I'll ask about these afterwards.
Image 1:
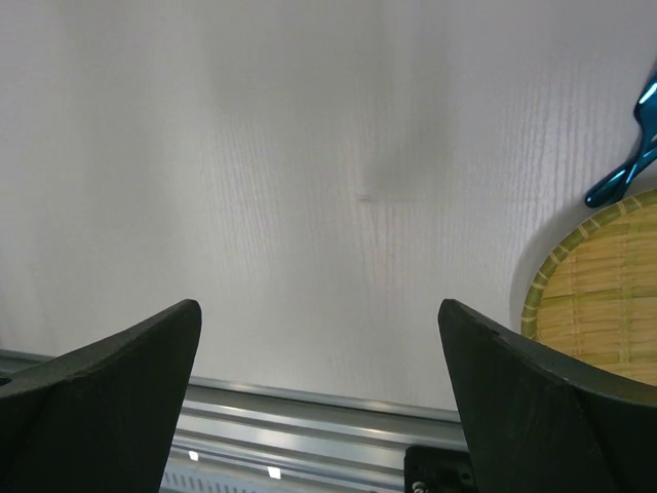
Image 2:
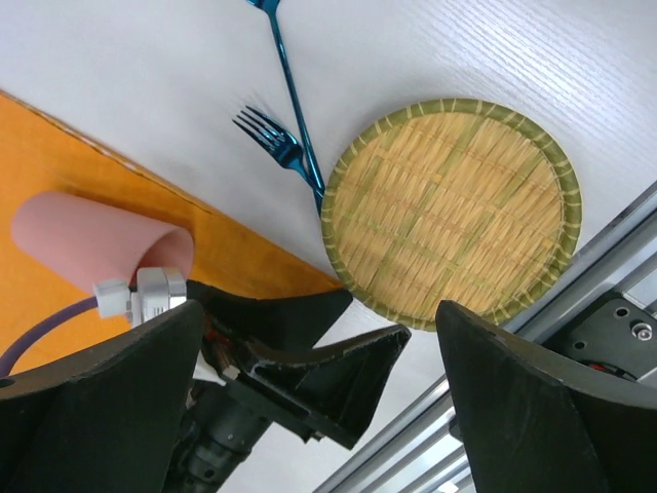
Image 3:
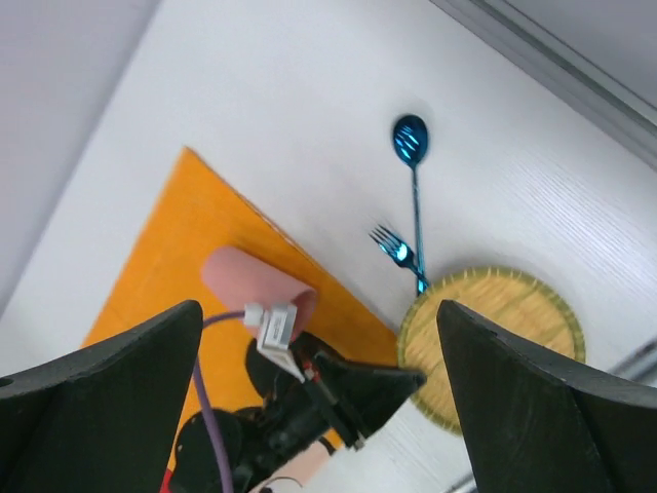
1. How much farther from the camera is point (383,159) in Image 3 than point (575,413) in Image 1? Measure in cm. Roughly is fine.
38 cm.
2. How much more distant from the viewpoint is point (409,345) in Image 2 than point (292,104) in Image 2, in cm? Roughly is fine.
7 cm.
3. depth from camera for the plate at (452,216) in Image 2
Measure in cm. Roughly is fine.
30 cm.
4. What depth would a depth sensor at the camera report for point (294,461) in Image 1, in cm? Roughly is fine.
39 cm.
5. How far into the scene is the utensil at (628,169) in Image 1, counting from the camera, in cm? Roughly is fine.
23 cm.
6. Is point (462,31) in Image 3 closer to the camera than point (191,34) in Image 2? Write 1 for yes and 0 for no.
0
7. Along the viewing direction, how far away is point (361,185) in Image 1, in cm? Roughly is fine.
28 cm.
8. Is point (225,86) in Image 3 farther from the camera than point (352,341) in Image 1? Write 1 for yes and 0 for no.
1
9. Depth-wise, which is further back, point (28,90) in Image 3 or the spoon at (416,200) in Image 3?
Point (28,90) in Image 3.
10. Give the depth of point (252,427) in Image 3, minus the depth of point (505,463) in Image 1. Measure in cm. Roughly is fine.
24 cm.
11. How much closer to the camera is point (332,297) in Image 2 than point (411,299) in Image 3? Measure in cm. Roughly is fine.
11 cm.
